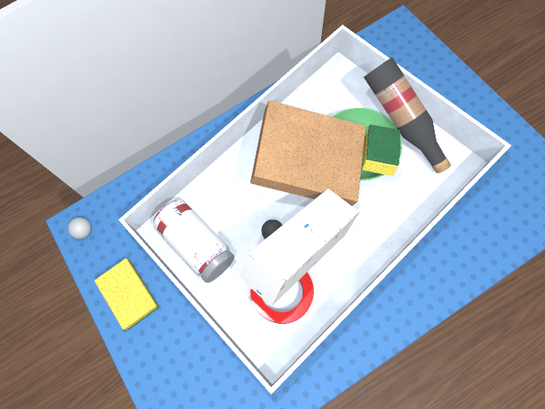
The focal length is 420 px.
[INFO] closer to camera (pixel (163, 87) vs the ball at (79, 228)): the ball at (79, 228)
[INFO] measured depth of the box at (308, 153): 76.1 centimetres
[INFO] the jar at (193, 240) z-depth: 74.0 centimetres
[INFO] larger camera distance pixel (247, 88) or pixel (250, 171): pixel (247, 88)
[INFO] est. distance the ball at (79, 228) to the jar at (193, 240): 24.0 centimetres
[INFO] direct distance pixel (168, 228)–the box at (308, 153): 28.5 centimetres
